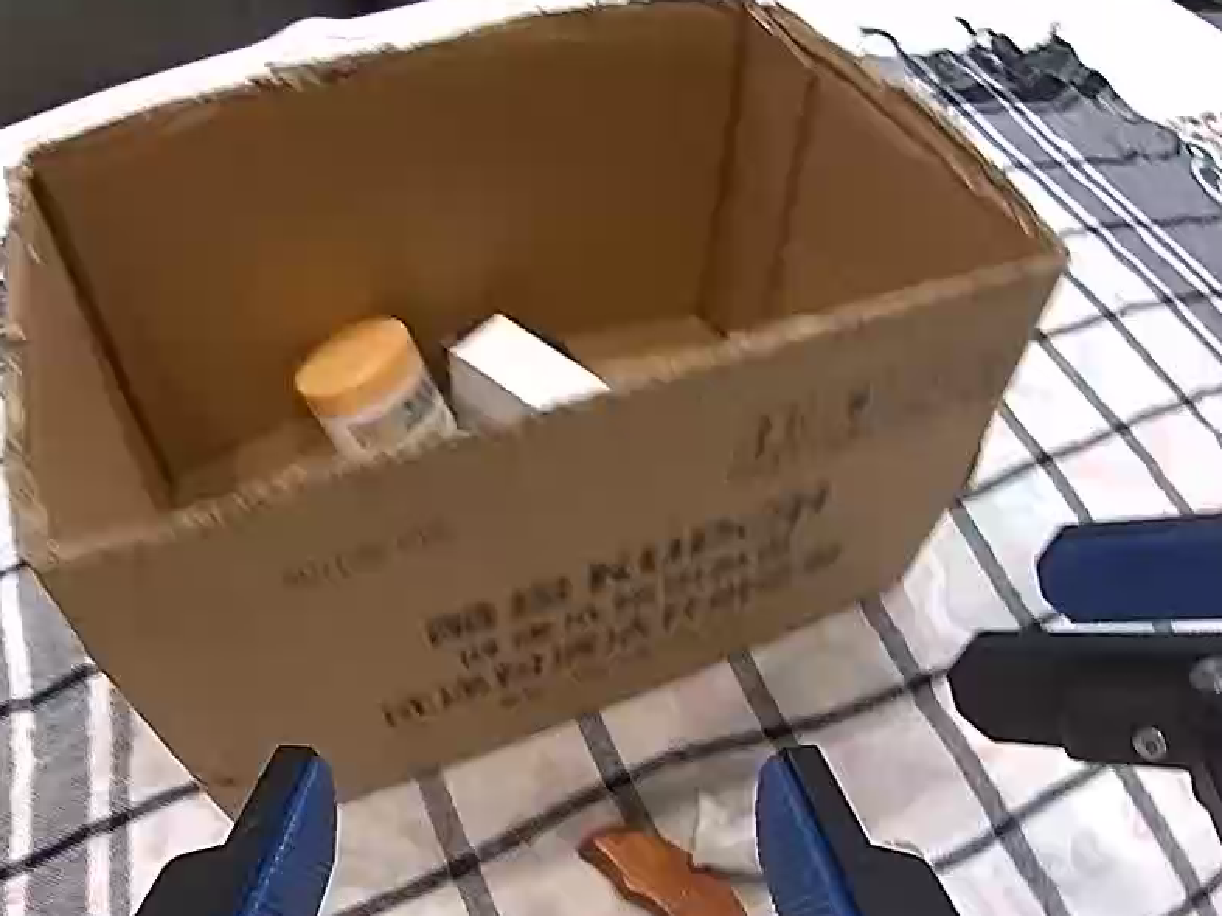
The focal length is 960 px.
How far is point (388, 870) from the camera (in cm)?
26.0
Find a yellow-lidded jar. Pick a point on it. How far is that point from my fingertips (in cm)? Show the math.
Where the fingertips would meet: at (543, 775), depth ≈ 13.1 cm
Yellow-lidded jar: at (370, 392), depth ≈ 28.7 cm
Ahead = object depth - fingertip depth = 28.7 - 13.1 = 15.6 cm
Right of the fingertips ≈ -5.3 cm
Down from the fingertips ≈ -7.6 cm
Distance = √(ahead² + right² + down²) = √(15.6² + (-5.3)² + (-7.6)²) = 18.1 cm
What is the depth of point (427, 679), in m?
0.222
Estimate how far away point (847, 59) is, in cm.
24.2
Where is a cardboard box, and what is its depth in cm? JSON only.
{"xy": [673, 168], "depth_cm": 31.2}
